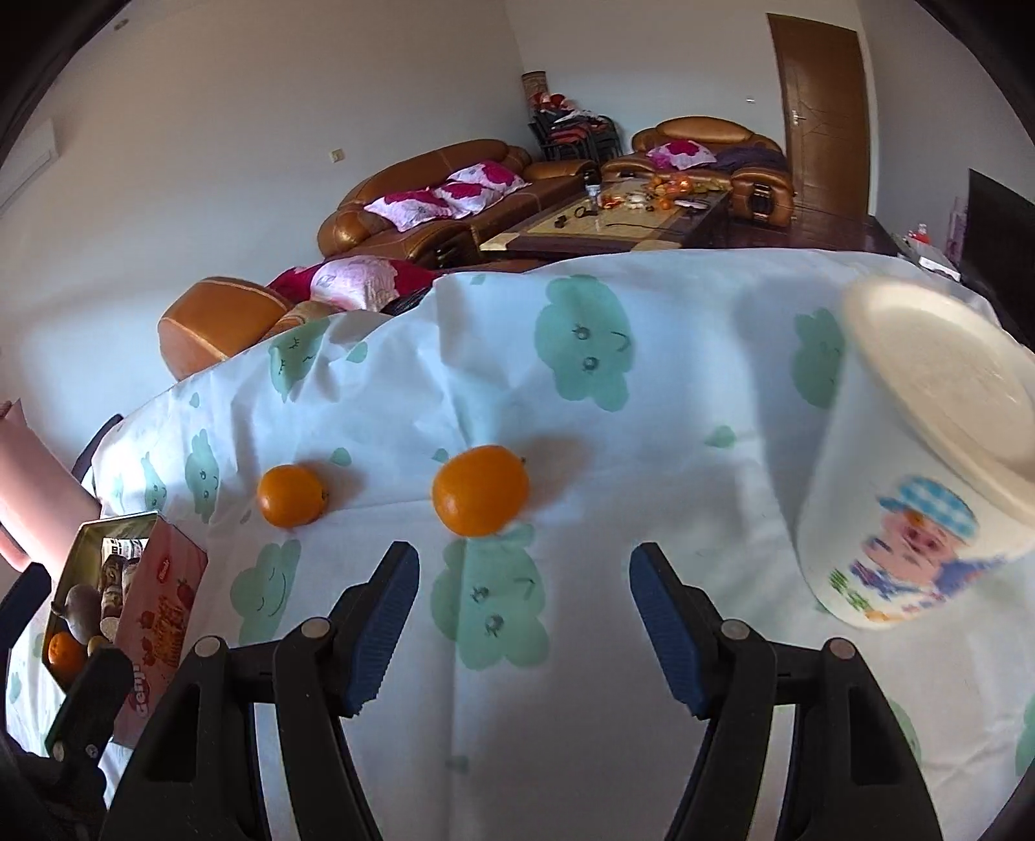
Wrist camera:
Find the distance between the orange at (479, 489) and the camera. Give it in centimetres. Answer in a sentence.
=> Measured from the camera, the orange at (479, 489) is 15.2 centimetres away.
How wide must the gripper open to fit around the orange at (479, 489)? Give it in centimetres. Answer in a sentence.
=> For the orange at (479, 489), the width is 4.0 centimetres.
